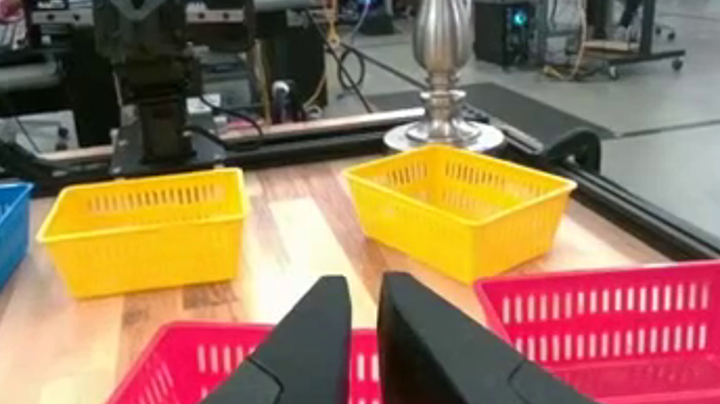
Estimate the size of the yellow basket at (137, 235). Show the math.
True size ≈ 14.3 cm
Edges: (45, 246), (243, 222)
Apparent size = √((243 − 45)² + (246 − 222)²) = 199 px
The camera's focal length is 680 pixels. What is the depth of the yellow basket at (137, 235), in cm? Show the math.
Distance from the camera = focal length × true size / apparent size = 680 × 14.3 / 199 = 48.9 cm
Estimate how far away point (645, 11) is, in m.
3.69
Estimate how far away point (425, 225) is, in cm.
50.3
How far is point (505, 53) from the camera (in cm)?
401.2
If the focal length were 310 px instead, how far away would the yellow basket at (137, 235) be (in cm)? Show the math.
Distance from the camera = focal length × true size / apparent size = 310 × 14.3 / 199 = 22.3 cm
